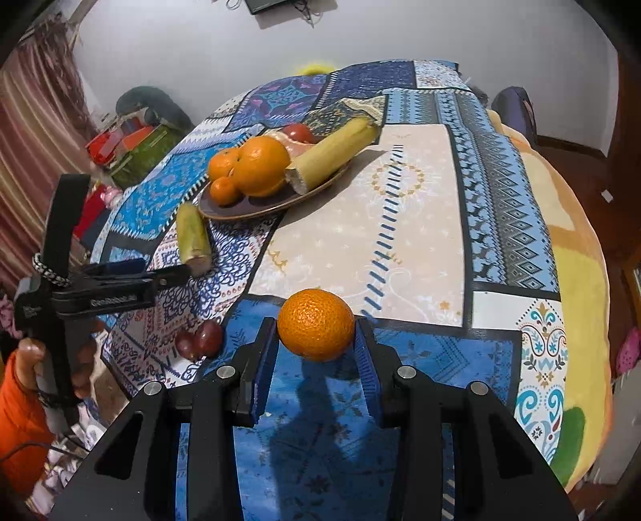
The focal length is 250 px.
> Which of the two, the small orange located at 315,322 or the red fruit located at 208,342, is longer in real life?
small orange
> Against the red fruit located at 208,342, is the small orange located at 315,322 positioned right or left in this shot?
right
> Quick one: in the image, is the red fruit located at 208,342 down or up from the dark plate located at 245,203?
down
